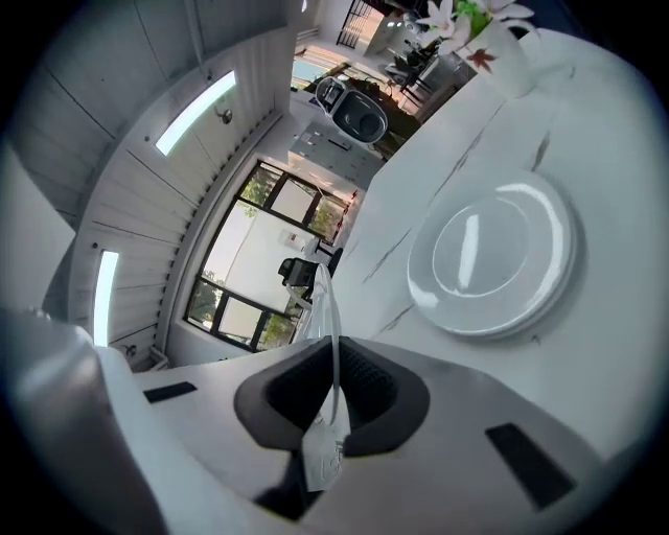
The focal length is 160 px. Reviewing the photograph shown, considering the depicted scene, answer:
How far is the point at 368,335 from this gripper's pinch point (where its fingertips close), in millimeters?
137

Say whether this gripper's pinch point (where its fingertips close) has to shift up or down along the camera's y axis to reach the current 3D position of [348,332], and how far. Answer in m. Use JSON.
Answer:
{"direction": "down", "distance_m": 0.078}

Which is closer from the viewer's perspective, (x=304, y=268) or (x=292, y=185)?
(x=304, y=268)

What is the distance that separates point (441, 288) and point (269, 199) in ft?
11.649

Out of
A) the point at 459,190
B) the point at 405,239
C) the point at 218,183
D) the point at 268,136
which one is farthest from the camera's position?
the point at 268,136

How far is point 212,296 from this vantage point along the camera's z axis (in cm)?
262.5

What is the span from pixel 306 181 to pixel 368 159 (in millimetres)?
1381

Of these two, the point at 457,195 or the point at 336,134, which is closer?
the point at 457,195

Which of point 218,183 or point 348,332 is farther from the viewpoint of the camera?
point 218,183

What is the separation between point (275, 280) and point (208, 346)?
1.904m

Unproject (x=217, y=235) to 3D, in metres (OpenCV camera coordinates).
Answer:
(-2.419, -0.542, 2.702)

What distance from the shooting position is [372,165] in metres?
2.844

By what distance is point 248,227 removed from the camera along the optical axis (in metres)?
2.892

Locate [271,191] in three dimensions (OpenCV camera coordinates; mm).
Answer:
(-1430, -1514, 3055)

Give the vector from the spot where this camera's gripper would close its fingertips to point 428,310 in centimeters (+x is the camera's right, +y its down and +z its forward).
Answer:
(9.4, -0.6, 3.2)

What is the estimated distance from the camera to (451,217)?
15.9cm

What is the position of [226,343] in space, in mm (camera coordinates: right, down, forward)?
(-2208, 1595, 2529)

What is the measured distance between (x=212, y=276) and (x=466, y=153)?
3.671m

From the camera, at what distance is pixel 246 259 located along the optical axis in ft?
9.350

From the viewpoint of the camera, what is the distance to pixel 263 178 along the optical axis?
3027 millimetres

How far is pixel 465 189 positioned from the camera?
151 millimetres

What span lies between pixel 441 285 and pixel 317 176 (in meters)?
3.243

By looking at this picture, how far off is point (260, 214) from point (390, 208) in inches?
127.74

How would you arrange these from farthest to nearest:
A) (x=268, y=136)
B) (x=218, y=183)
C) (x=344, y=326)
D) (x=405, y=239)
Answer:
(x=268, y=136) > (x=218, y=183) > (x=344, y=326) > (x=405, y=239)

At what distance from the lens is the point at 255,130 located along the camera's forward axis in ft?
8.476

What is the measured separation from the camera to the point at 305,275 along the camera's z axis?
2345 millimetres

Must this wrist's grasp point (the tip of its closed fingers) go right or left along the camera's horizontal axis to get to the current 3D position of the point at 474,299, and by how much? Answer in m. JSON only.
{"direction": "right", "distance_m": 0.118}
